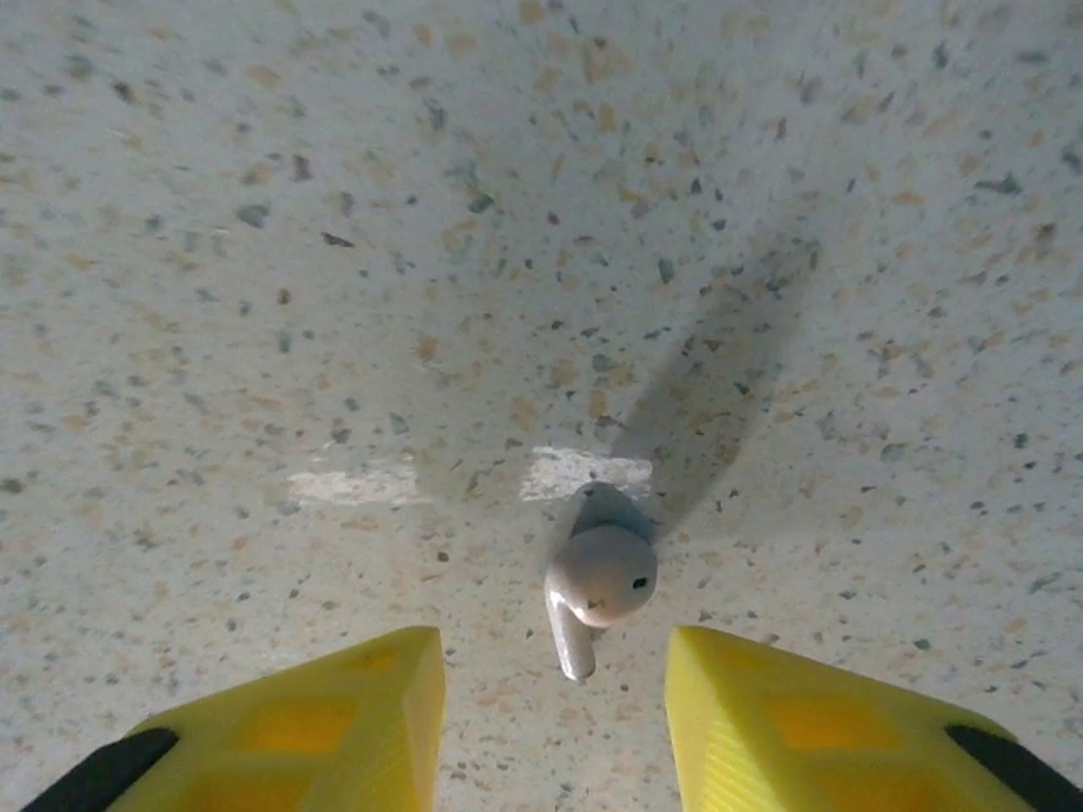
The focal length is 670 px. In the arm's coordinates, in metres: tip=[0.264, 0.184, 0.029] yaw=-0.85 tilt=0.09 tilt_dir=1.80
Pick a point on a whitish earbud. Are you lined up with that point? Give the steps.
Whitish earbud: at (599, 579)
Spot straight below the gripper: (559, 604)
Gap right in the picture ≈ 0.006 m
Gap up in the picture ≈ 0.005 m
Picture right, in the arm's axes = (cos(yaw), sin(yaw)) = (cos(-0.85), sin(-0.85)) = (0.660, -0.751)
Picture up, in the arm's axes = (-sin(yaw), cos(yaw)) = (0.751, 0.660)
Move = gap right · picture right + gap up · picture up = 0.006 · (0.660, -0.751) + 0.005 · (0.751, 0.660) = (0.008, -0.001) m
New position = tip + move = (0.264, 0.184) + (0.008, -0.001) = (0.272, 0.183) m
Distance to move = √(0.008² + (-0.001)²) = 0.008 m
Lined up (within 0.02 m)? 0.008 < 0.02, so yes
